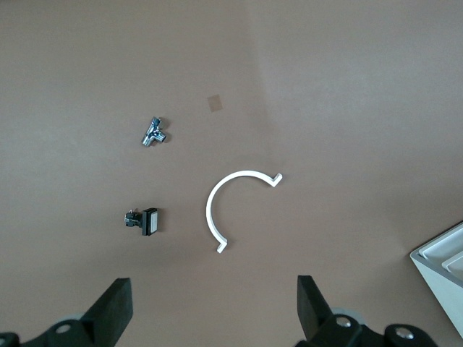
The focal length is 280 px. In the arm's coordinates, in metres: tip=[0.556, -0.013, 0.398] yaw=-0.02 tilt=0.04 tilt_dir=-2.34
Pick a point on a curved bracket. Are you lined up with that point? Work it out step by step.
Curved bracket: pixel (248, 173)
Going straight down, the gripper lands at: (234, 183)
Gap right in the picture ~ 0.028 m
Gap up in the picture ~ 0.022 m
Picture right, in the arm's axes = (cos(yaw), sin(yaw)) = (cos(-0.02), sin(-0.02)) = (1.000, -0.020)
Picture up, in the arm's axes = (-sin(yaw), cos(yaw)) = (0.020, 1.000)
Move = gap right * picture right + gap up * picture up = 0.028 * (1.000, -0.020) + 0.022 * (0.020, 1.000) = (0.028, 0.021) m
Goal = tip + move = (0.556, -0.013) + (0.028, 0.021) = (0.584, 0.008) m
Distance to move = sqrt(0.028**2 + 0.021**2) = 0.035 m
Lined up (within 0.02 m)? 0.035 >= 0.02, so no
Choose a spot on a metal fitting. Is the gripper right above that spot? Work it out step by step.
Metal fitting: pixel (153, 135)
Going straight down, the gripper lands at: (234, 183)
Gap right in the picture ~ -0.154 m
Gap up in the picture ~ 0.099 m
Picture right, in the arm's axes = (cos(yaw), sin(yaw)) = (cos(-0.02), sin(-0.02)) = (1.000, -0.020)
Picture up, in the arm's axes = (-sin(yaw), cos(yaw)) = (0.020, 1.000)
Move = gap right * picture right + gap up * picture up = -0.154 * (1.000, -0.020) + 0.099 * (0.020, 1.000) = (-0.152, 0.102) m
Goal = tip + move = (0.556, -0.013) + (-0.152, 0.102) = (0.404, 0.089) m
Distance to move = sqrt((-0.152)**2 + 0.102**2) = 0.183 m
Lined up (within 0.02 m)? 0.183 >= 0.02, so no
